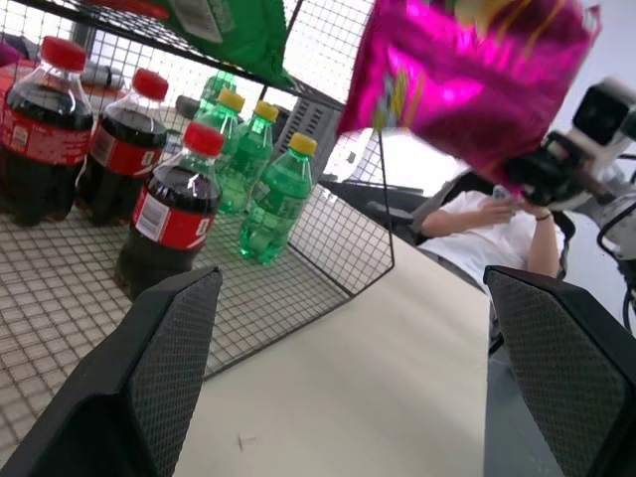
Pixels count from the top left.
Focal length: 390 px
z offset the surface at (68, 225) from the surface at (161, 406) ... 288 millimetres
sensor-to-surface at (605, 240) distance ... 425 millimetres
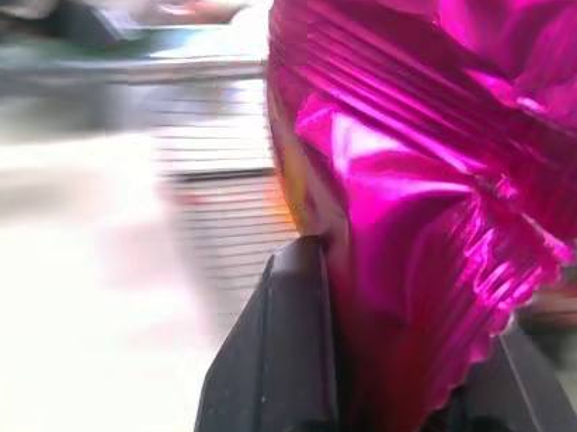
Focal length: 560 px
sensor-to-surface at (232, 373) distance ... 63 millimetres
